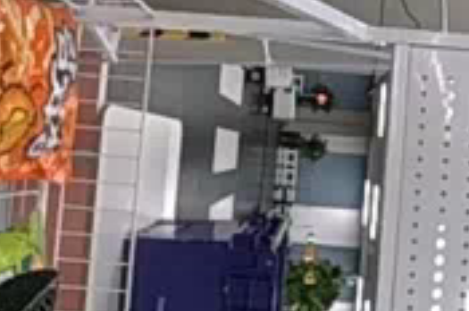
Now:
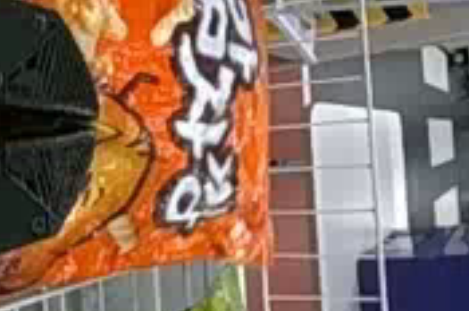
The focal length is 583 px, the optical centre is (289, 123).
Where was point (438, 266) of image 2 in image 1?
[187, 248]
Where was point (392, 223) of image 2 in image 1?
[161, 213]
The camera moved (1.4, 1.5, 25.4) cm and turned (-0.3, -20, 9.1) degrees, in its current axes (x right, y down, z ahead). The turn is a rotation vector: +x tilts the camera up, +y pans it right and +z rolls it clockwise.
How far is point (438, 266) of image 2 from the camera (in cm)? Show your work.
Match in image 1: (187, 248)
Lens distortion: small
Without the rotation = (187, 248) rotated by (0.3, 20, -9.1) degrees = (413, 244)
Shift in x = 413 - 438 = -25 px
Pixels from centre = 413 - 289 = 124 px
Depth = (focal length * move right - pixels from centre * move ahead) / shift = (583 * 1.4 - 124 * 25.4) / (-25) = (816.2 - 3149.6) / (-25) = -2333.4 / (-25) = 93.3 cm
